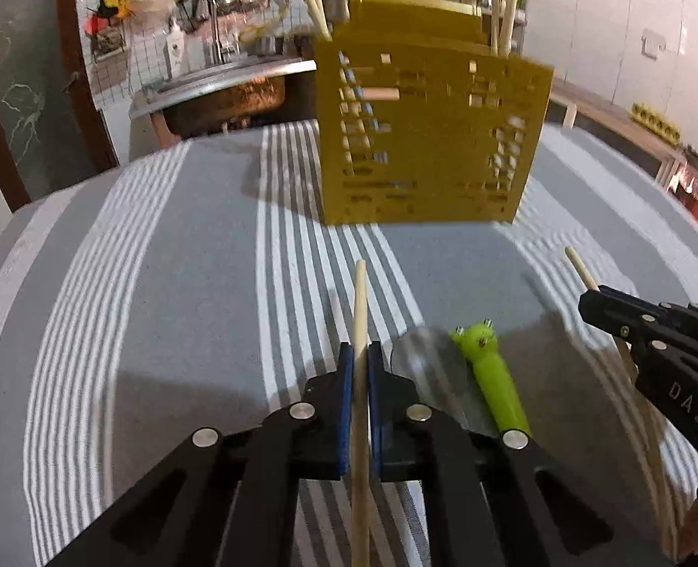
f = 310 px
### The spot at pixel (544, 157) is less than 20 cm from camera, true?
no

### Find out if the spot at pixel (553, 42) is farther than 80 cm from the camera
yes

### i need the depth for the spot at pixel (526, 374)
[centimeters] Round it. Number only.
14

### In this photo, does the spot at pixel (485, 195) lie less than 10 cm from the point the shot was taken from?
no

